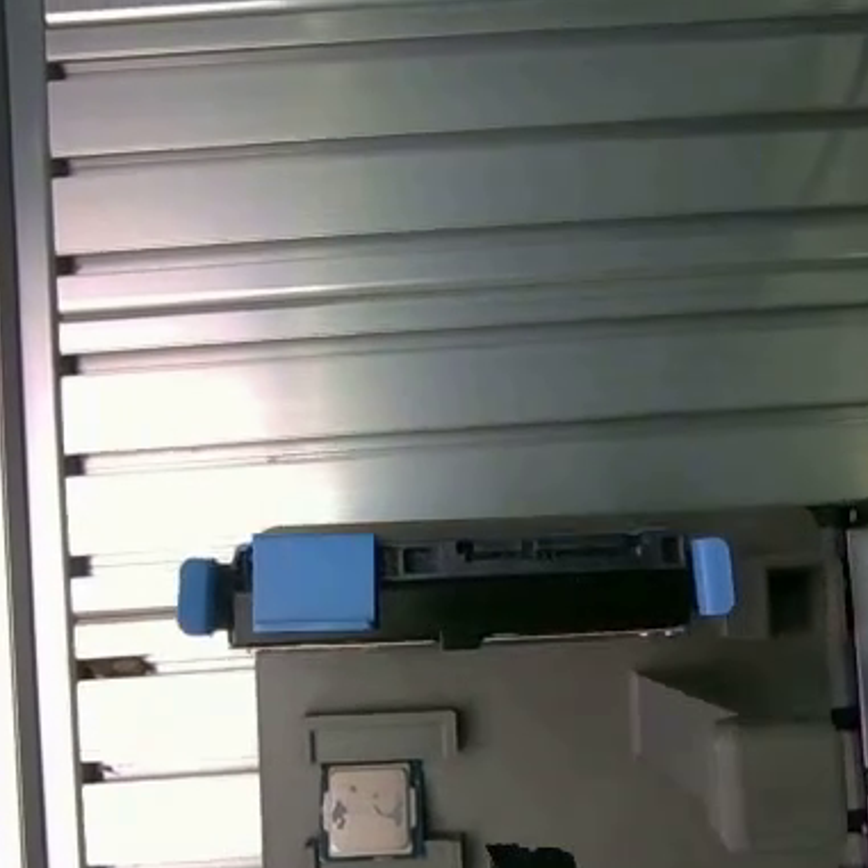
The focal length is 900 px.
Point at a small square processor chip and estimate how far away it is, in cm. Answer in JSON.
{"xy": [372, 807], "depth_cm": 33.1}
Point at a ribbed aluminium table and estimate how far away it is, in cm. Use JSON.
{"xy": [534, 260], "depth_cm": 35.8}
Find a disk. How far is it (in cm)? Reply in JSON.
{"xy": [465, 584], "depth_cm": 19.6}
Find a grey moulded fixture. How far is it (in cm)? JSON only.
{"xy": [511, 727], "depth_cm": 34.1}
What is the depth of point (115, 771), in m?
0.35
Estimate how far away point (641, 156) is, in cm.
36.0
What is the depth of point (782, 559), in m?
0.31
